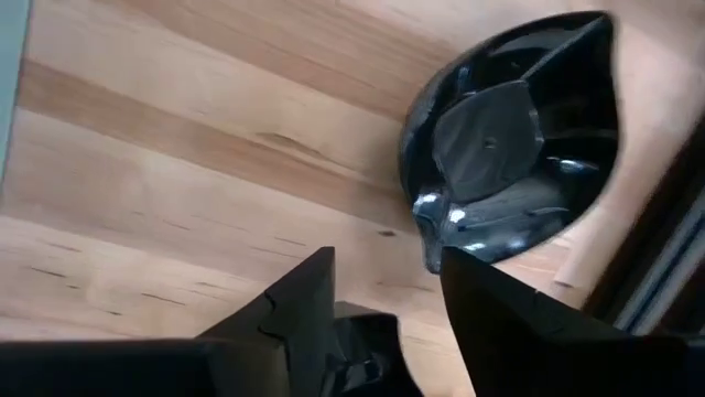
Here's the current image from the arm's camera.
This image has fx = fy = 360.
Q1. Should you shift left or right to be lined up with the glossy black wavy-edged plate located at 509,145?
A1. right

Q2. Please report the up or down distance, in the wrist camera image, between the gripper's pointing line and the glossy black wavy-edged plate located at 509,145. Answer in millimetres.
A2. up: 25 mm

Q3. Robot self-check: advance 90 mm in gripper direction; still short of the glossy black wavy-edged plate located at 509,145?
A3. no

